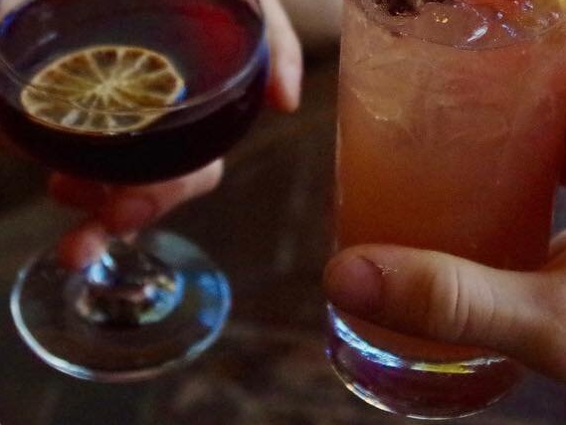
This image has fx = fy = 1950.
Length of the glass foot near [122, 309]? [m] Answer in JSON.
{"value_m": 0.073}
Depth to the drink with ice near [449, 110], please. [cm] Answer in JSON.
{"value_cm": 54.4}
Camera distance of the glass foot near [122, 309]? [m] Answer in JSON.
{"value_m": 0.647}
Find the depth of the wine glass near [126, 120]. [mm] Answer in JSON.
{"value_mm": 589}
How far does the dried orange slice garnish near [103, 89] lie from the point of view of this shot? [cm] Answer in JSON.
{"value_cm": 60.8}
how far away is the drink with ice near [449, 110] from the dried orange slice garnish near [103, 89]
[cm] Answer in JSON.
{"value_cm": 12.3}
